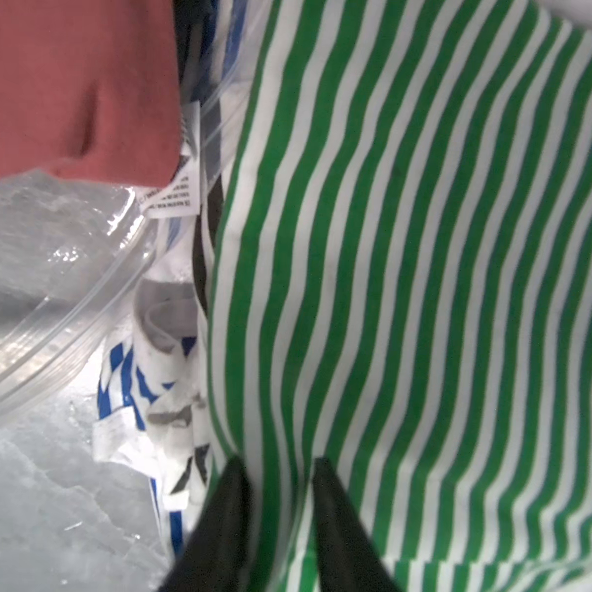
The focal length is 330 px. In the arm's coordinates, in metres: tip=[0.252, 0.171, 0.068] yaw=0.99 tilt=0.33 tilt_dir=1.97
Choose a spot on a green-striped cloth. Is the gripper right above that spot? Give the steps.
Green-striped cloth: at (449, 308)
Spot straight below the gripper: (267, 479)
Gap right in the image ≈ 0.078 m
Gap up in the image ≈ 0.037 m
Image right, in the arm's axes = (cos(yaw), sin(yaw)) = (cos(0.99), sin(0.99)) = (0.549, 0.836)
Image up, in the arm's axes = (-sin(yaw), cos(yaw)) = (-0.836, 0.549)
Move = gap right × image right + gap up × image up = 0.078 × (0.549, 0.836) + 0.037 × (-0.836, 0.549) = (0.012, 0.086) m
Target = tip + move = (0.252, 0.171) + (0.012, 0.086) = (0.264, 0.257) m
Distance to move = √(0.012² + 0.086²) = 0.087 m
Lined up (within 0.02 m)? 0.087 ≥ 0.02, so no
